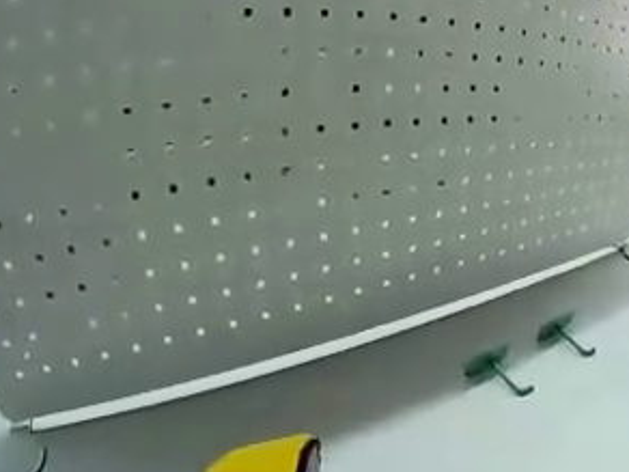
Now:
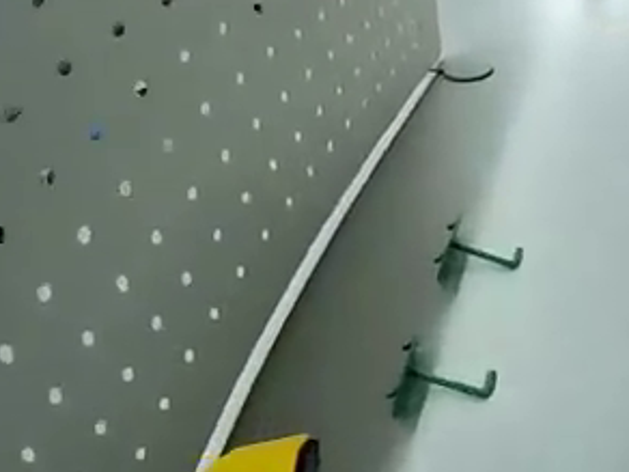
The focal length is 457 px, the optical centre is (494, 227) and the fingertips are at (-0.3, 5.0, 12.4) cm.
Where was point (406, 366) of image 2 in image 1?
[490, 357]
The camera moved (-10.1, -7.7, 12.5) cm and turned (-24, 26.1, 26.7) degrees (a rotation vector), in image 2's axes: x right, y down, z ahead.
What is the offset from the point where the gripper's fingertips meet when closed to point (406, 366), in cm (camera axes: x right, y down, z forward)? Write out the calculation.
Same point in image 1: (490, 357)
Lens distortion: small
With the camera's turn undone = (490, 357) rotated by (24, -26.1, -26.7) degrees = (294, 207)
Shift in y = 207 - 366 = -159 px
Pixels from centre = 207 - 227 = -20 px
Depth = (focal length × move down - pixels from centre × move ahead) / shift = (457 × (-7.7) - (-20) × 12.5) / (-159) = (-3518.9 - (-250)) / (-159) = -3268.9 / (-159) = 20.6 cm
Right of the camera ≈ -4.1 cm
Down from the camera ≈ 6.5 cm
Offset = (right, down, depth) - fingertips = (-4.1, 6.5, 20.6) - (-0.3, 5.0, 12.4) = (-3.8, 1.5, 8.2) cm
If I closed now, would that point be between the fingertips? no
